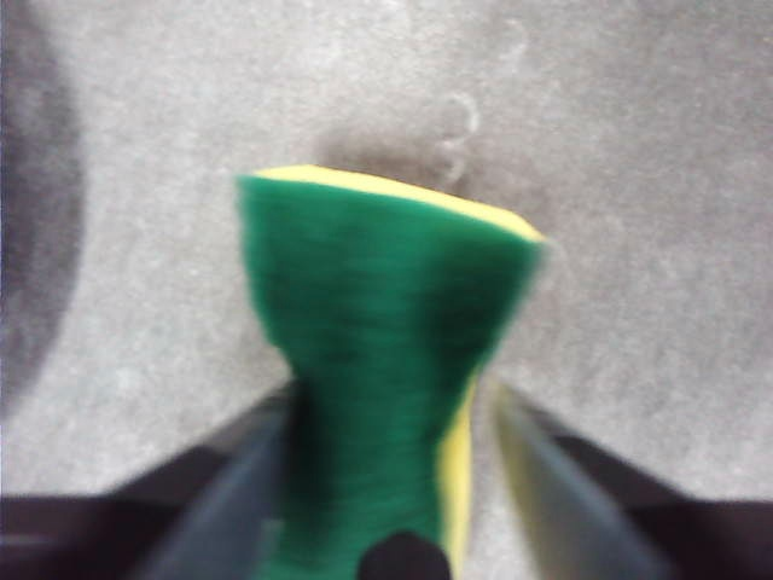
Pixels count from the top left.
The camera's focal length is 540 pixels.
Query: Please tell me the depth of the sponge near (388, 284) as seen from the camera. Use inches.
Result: 4.5 inches
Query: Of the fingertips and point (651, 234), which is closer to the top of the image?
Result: point (651, 234)
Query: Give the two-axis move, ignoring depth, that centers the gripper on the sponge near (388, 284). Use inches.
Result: 0.1 inches left and 1.3 inches up
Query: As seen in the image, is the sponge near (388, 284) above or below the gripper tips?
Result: above
